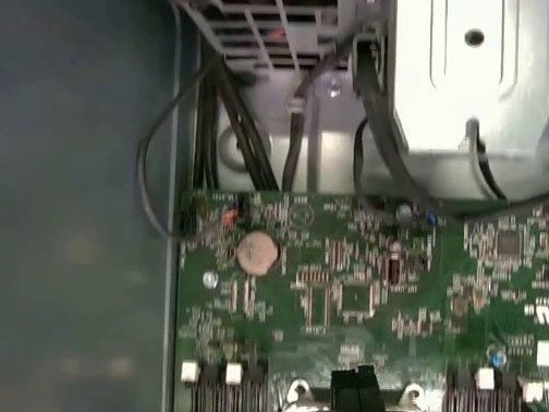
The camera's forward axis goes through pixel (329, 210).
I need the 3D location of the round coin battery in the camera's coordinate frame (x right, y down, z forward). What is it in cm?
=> [-3.5, 2.1, 20.8]
